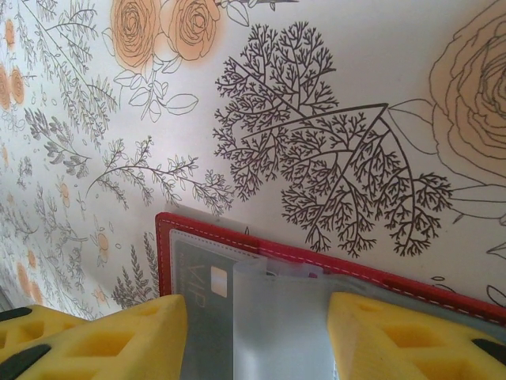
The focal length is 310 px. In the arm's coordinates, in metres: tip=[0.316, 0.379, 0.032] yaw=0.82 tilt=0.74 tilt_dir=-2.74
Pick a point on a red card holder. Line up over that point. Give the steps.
Red card holder: pixel (168, 221)
Going straight down, the gripper lands at: (271, 299)
Error right in the image ~ -0.065 m
Error up in the image ~ 0.014 m
Image right, in the arm's axes = (cos(yaw), sin(yaw)) = (cos(0.82), sin(0.82)) = (0.682, 0.731)
Image up, in the arm's axes = (-sin(yaw), cos(yaw)) = (-0.731, 0.682)
Move = error right * image right + error up * image up = -0.065 * (0.682, 0.731) + 0.014 * (-0.731, 0.682) = (-0.055, -0.038) m
Goal = tip + move = (0.316, 0.379) + (-0.055, -0.038) = (0.261, 0.341) m
Distance to move = sqrt((-0.055)**2 + (-0.038)**2) = 0.067 m
Lined up before moving (within 0.02 m)? 0.067 >= 0.02, so no
